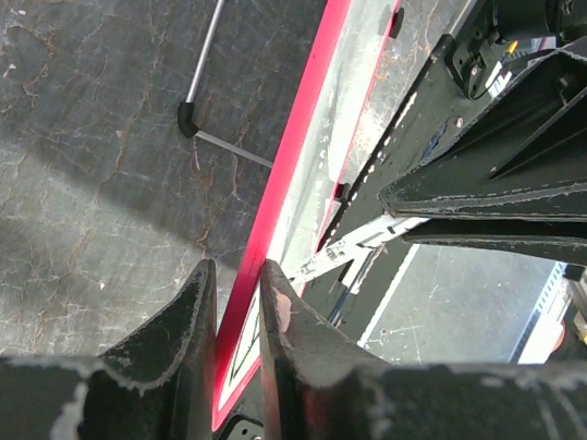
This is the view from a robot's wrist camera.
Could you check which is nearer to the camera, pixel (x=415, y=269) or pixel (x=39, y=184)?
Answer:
pixel (x=39, y=184)
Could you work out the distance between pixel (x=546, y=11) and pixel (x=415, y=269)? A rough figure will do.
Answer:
12 in
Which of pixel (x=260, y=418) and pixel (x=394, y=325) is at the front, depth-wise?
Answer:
pixel (x=260, y=418)
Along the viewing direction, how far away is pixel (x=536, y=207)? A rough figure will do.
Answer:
6 in
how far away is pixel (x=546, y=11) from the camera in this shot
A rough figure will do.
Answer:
19 in
